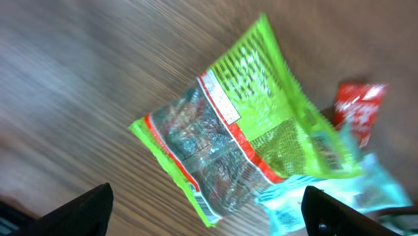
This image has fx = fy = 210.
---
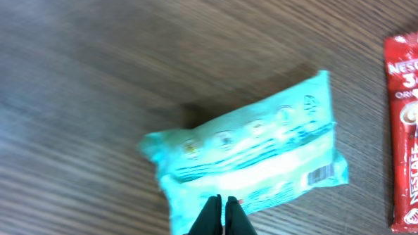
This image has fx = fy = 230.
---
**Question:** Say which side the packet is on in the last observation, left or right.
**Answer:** right

